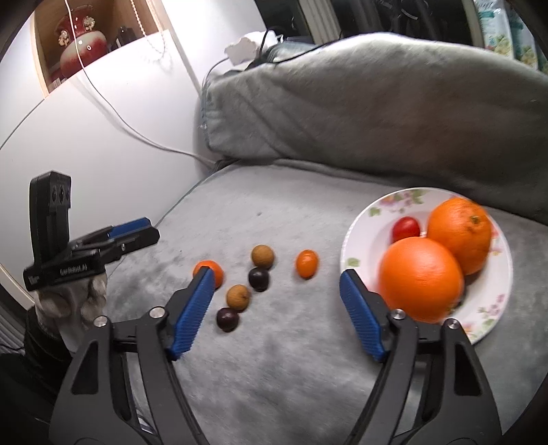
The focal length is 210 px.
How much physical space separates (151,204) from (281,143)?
0.977ft

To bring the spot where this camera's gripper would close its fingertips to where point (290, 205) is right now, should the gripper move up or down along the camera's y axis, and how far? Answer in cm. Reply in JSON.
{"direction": "up", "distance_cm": 5.2}

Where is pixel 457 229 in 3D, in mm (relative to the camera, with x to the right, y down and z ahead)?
(146, 11, 123)

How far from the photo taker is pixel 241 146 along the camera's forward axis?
41.0cm

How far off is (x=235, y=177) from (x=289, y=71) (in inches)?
9.57

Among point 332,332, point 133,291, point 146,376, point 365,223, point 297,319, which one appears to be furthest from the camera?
point 133,291

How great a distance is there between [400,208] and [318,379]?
0.619 feet

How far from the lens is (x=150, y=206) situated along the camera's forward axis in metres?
0.396

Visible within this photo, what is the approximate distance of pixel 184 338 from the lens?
0.218ft

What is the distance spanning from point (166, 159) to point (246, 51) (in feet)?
0.901

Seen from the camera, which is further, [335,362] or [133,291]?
[133,291]

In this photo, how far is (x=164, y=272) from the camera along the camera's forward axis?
0.921 ft

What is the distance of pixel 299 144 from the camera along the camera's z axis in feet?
1.093

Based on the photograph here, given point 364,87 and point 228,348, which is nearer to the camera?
point 228,348

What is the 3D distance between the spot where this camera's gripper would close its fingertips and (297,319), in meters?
0.080

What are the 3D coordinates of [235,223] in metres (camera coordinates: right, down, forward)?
(-0.060, 0.011, 0.315)

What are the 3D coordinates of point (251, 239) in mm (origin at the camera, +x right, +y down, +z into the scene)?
(-31, 32, 279)

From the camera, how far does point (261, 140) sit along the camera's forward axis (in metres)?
0.392

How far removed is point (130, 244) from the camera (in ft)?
0.505

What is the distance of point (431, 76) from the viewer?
0.133m

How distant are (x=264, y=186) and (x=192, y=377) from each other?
30.5 cm

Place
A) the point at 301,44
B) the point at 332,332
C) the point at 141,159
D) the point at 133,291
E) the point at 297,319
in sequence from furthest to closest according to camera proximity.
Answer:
the point at 141,159, the point at 133,291, the point at 301,44, the point at 297,319, the point at 332,332

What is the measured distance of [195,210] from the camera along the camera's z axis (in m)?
0.387

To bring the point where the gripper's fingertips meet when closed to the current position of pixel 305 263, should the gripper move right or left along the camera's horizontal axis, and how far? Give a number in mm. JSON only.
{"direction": "right", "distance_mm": 29}

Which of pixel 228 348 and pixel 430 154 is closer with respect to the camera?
pixel 228 348

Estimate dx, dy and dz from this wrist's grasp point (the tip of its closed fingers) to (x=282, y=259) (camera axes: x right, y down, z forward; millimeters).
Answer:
(7, 14, 109)

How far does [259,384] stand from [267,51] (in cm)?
43.4
